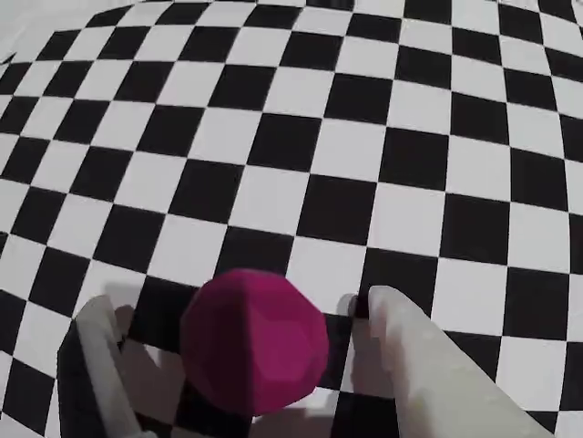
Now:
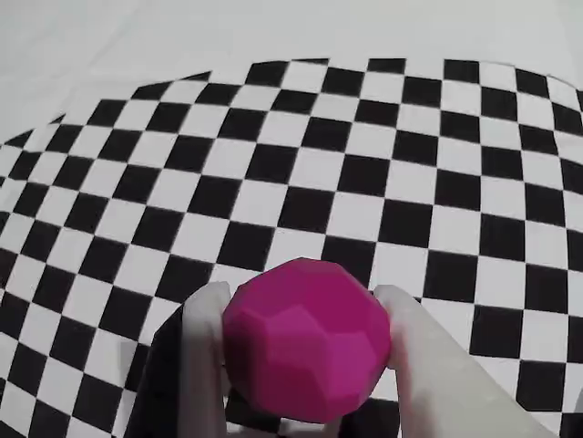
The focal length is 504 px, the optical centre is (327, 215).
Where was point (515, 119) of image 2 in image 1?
[540, 42]
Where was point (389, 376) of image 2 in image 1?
hidden
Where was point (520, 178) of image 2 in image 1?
[554, 109]
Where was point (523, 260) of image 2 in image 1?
[566, 210]
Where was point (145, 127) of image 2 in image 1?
[98, 56]
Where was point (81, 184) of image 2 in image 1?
[23, 128]
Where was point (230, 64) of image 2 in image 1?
out of view
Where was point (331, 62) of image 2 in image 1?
out of view
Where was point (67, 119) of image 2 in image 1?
[17, 58]
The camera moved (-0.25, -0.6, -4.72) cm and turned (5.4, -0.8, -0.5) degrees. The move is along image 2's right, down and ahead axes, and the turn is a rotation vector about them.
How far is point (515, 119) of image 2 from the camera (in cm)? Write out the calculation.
Same point in image 1: (540, 42)
Lens distortion: too large to triangulate
Depth by eye ≈ 22.7 cm
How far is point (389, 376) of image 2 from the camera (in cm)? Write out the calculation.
Same point in image 1: hidden, so can't triangulate
Depth by eye ≈ 16.5 cm
